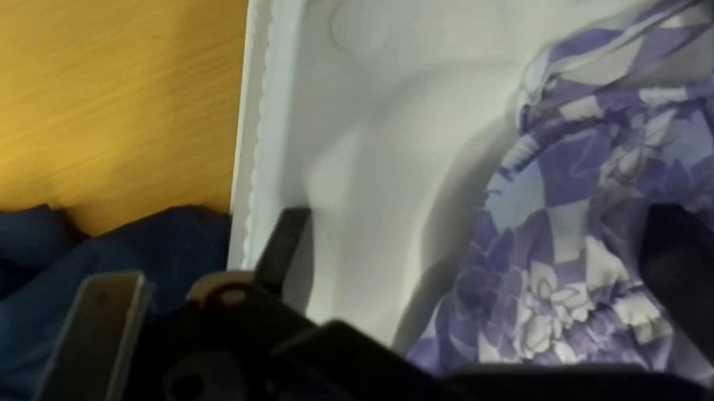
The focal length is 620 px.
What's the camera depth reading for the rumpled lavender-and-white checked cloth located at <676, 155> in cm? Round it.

Roughly 14 cm.

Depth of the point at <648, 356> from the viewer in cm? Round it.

14 cm.

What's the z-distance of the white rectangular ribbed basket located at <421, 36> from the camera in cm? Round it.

14 cm, roughly.

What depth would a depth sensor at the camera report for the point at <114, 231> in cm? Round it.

That's 29 cm.

